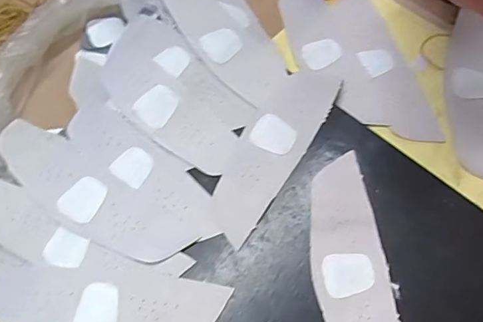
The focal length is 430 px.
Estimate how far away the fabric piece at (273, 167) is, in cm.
38.5
